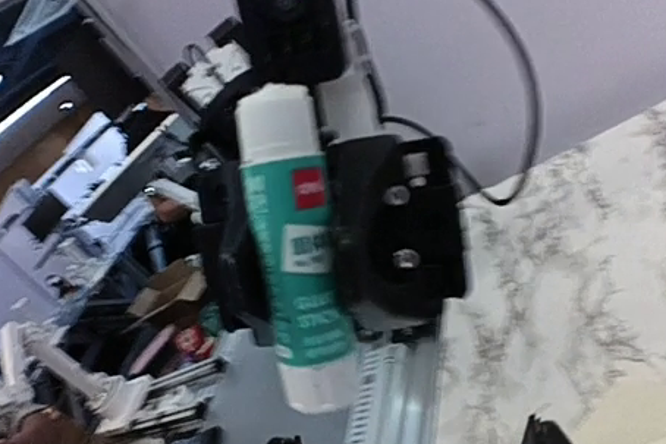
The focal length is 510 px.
| the small white cap at x=277, y=128 z-depth (inches) | 4.3 |
| the small white cap at x=277, y=128 grip opening (inches) | 0.7 |
